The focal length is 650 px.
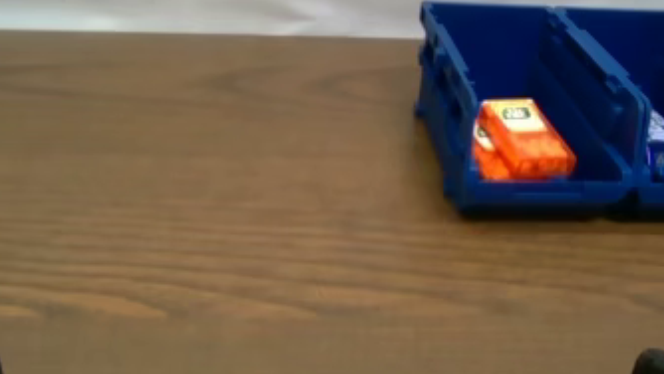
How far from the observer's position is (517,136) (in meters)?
0.389

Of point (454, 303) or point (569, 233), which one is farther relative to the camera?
point (569, 233)

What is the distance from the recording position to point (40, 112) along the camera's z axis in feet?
1.533

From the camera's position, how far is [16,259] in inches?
13.50

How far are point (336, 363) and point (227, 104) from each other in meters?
0.255

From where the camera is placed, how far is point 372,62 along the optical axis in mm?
570

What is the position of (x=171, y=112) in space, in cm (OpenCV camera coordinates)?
(-12.1, -5.6, 47.9)

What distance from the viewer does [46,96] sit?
0.487 metres

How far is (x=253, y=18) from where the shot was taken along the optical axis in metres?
0.594

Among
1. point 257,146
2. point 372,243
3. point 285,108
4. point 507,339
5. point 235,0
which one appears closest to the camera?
point 507,339

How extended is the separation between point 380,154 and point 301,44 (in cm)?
19.1

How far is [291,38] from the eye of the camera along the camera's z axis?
60.6 centimetres

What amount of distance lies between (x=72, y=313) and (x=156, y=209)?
0.088 meters

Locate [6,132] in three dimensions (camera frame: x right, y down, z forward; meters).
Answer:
(-0.231, -0.039, 0.444)

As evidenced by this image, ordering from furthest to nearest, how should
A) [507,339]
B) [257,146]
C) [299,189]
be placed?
[257,146]
[299,189]
[507,339]

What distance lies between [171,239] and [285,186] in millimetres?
84

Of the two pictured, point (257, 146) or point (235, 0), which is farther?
point (235, 0)

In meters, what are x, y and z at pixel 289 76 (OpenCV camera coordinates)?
(-0.036, -0.093, 0.538)

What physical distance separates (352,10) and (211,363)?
391 millimetres

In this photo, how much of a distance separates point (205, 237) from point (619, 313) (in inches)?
8.85

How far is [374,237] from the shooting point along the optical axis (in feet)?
1.243

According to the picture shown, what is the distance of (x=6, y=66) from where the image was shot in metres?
0.524

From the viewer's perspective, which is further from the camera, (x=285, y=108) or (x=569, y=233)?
(x=285, y=108)
